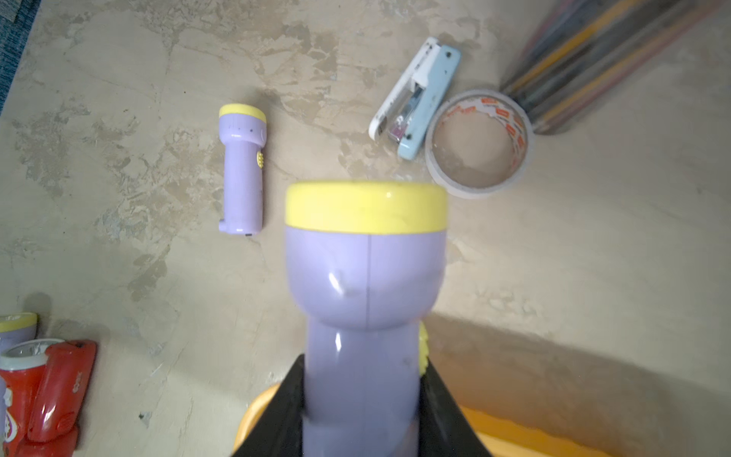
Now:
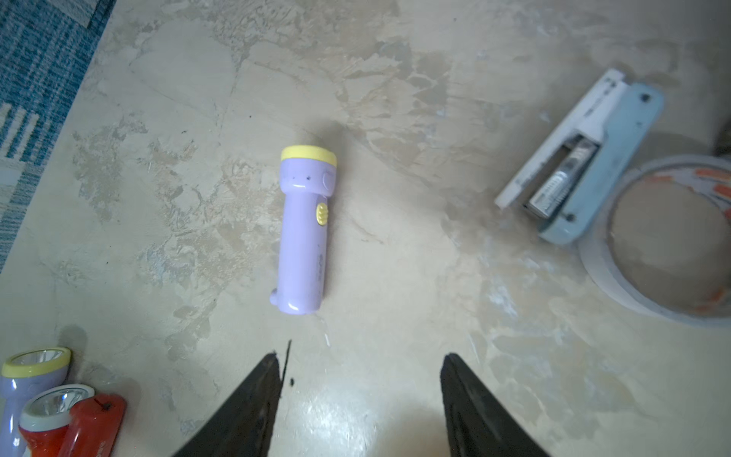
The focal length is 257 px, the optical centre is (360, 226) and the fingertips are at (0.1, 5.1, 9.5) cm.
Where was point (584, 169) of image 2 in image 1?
[417, 104]
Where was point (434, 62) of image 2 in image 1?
[326, 39]
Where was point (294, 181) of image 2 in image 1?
[232, 131]
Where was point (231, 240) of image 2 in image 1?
[178, 195]
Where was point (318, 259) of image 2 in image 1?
[257, 192]
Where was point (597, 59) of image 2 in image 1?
[432, 32]
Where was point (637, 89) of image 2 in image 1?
[444, 49]
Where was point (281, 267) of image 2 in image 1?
[226, 200]
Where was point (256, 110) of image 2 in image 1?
[189, 86]
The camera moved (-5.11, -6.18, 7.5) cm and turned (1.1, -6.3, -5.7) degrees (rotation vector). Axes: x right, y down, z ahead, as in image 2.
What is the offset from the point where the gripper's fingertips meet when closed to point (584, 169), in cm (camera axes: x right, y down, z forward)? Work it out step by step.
Match in image 1: (417, 104)
Lens distortion: small
Without the rotation = (417, 104) rotated by (-1.1, 6.3, 5.7) degrees = (459, 114)
Disparity in x = 459 − 584 = -125 px
Pixels from centre = 459 − 360 = 99 px
Depth = (focal length × move right − pixels from centre × move ahead) / disparity = (257 × (-5.11) − 99 × 7.5) / (-125) = (-1313.27 − 742.5) / (-125) = -2055.77 / (-125) = 16.4 cm
Right of the camera ≈ 14.3 cm
Down from the camera ≈ -3.4 cm
Offset = (right, down, depth) − fingertips = (14.3, -3.4, 16.4) − (0.1, 5.1, 9.5) = (14.2, -8.5, 6.9) cm
Between the fingers? no
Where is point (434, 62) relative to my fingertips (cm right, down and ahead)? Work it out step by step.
Match in image 1: (326, 39)
Lens distortion: small
Without the rotation = (326, 39) rotated by (-1.1, 6.3, 5.7) degrees = (373, 46)
Disparity in x = 373 − 434 = -61 px
Pixels from centre = 373 − 360 = 13 px
Depth = (focal length × move right − pixels from centre × move ahead) / disparity = (257 × (-5.11) − 13 × 7.5) / (-61) = (-1313.27 − 97.5) / (-61) = -1410.77 / (-61) = 23.1 cm
Right of the camera ≈ 6.6 cm
Down from the camera ≈ -13.8 cm
Offset = (right, down, depth) − fingertips = (6.6, -13.8, 23.1) − (0.1, 5.1, 9.5) = (6.5, -18.9, 13.6) cm
Between the fingers? no
